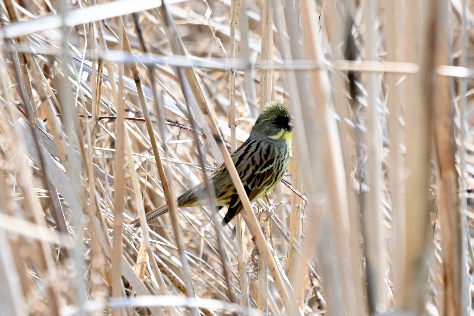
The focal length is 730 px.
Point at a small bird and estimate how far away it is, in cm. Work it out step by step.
Position in the image: (248, 164)
Edge pixels: (134, 226), (292, 125)
Size in the image = sqrt((292 - 134)^2 + (226 - 125)^2) = 188 px
Real size: about 14.0 cm
Depth = focal length * real size / size in the image = 730 * 14.0 / 188 = 54.4 cm
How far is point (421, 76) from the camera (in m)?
0.302
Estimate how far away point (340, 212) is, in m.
0.323
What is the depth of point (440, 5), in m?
0.299
